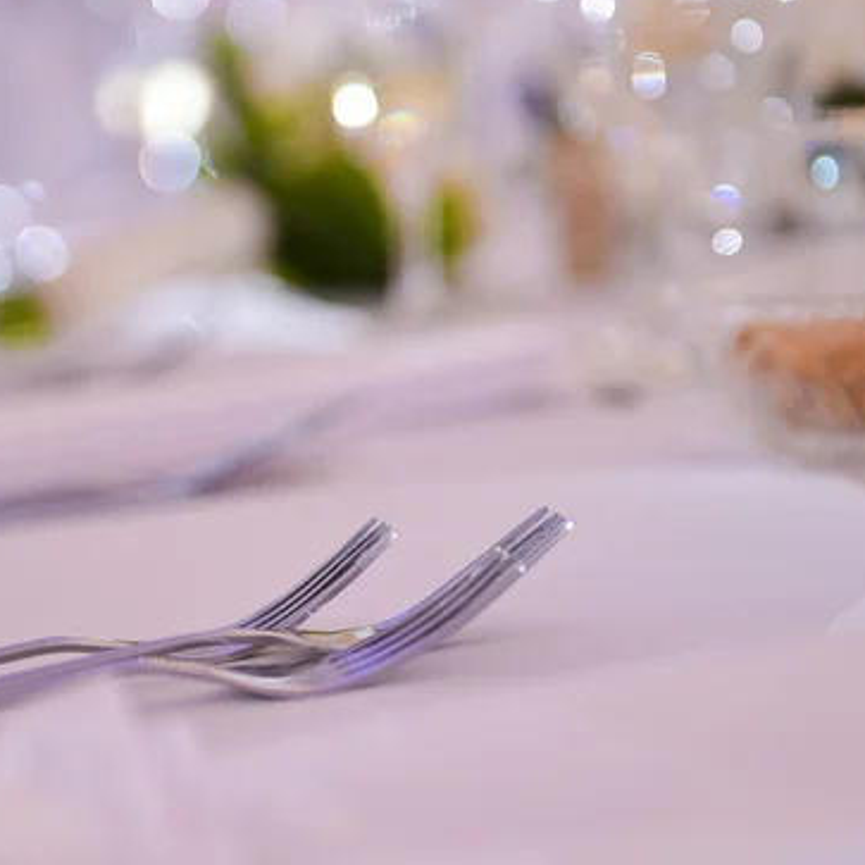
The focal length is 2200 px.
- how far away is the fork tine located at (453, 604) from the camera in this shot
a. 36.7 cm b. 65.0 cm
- a
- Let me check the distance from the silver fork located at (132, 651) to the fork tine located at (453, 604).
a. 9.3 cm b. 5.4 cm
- b
